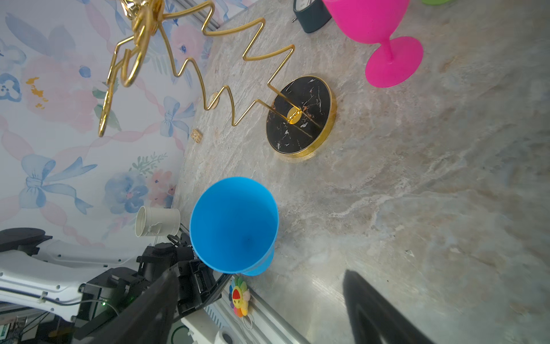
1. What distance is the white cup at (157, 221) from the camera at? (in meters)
0.62 m
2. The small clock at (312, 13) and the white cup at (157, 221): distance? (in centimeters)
66 cm
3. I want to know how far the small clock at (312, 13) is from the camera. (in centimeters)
38 cm
